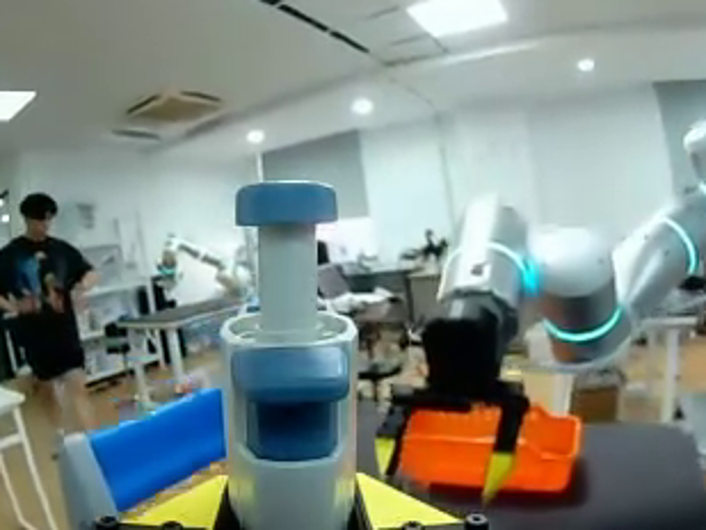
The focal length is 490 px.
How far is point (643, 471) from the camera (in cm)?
57.2
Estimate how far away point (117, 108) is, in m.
3.943
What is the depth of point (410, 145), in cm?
547.6
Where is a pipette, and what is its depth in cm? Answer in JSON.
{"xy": [291, 483], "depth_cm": 8.8}
